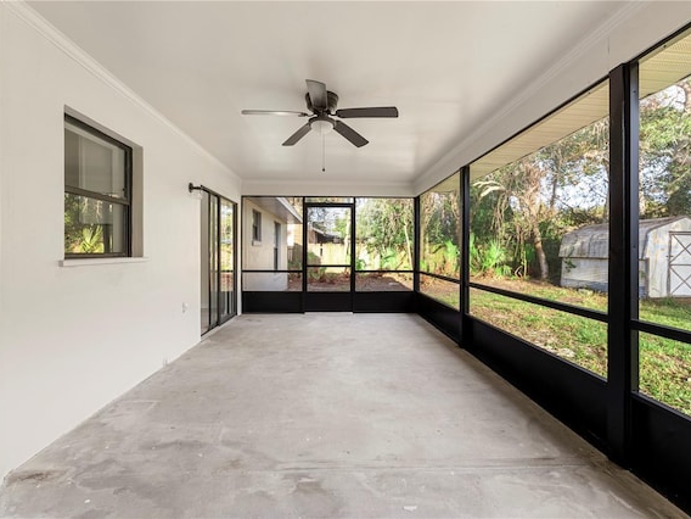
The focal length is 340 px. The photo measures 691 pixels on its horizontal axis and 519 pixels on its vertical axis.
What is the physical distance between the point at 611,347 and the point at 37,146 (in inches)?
150

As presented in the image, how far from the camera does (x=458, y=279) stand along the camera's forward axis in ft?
16.4

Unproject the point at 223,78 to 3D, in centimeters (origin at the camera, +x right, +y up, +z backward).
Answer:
(-99, 147, -283)

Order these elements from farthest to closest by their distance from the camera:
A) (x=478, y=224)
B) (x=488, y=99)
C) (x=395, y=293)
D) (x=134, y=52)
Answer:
(x=395, y=293) → (x=478, y=224) → (x=488, y=99) → (x=134, y=52)

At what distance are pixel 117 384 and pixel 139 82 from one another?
2570 millimetres

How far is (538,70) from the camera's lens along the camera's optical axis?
2623 millimetres

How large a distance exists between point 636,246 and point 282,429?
259 centimetres

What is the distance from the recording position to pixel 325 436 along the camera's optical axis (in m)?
2.38

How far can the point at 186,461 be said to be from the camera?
6.98 ft

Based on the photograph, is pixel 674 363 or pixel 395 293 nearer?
pixel 674 363

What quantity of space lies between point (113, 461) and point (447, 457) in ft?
6.70

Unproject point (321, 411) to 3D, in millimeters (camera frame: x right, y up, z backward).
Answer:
(-186, -1216, -2768)

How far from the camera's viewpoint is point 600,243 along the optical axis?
263cm

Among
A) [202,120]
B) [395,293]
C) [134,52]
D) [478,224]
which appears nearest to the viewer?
[134,52]

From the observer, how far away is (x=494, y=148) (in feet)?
12.2

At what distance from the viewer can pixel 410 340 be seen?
496cm

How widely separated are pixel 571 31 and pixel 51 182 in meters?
3.51

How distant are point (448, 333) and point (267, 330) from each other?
286cm

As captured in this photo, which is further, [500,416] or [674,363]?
[500,416]

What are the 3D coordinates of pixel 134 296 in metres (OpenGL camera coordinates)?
(-1.97, -0.35, -3.29)

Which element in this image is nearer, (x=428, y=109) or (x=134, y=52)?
(x=134, y=52)

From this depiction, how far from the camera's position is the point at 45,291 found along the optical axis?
90.6 inches

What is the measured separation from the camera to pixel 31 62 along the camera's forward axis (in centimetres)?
218
